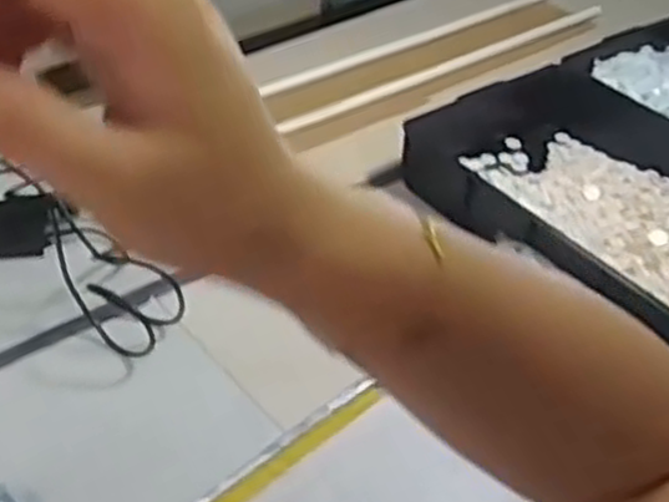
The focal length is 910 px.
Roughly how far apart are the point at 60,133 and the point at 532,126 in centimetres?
137.6

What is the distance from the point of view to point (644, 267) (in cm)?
123.2

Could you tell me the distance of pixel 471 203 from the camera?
126.3cm

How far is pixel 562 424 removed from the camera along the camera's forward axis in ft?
1.032

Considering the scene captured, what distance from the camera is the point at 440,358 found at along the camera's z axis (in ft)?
0.933

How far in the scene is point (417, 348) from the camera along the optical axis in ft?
0.923

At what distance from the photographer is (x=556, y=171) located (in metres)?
1.417

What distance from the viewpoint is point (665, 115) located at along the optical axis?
1438 millimetres

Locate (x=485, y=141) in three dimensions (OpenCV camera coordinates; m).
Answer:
(0.249, -0.186, 1.563)

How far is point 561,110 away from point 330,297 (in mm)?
1292

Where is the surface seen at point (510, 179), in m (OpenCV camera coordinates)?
(0.255, -0.107, 1.381)

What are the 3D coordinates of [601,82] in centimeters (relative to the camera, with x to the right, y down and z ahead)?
(41.4, -26.7, 147.8)

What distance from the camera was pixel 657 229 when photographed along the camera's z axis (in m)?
1.295

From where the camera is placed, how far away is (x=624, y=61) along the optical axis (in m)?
1.572
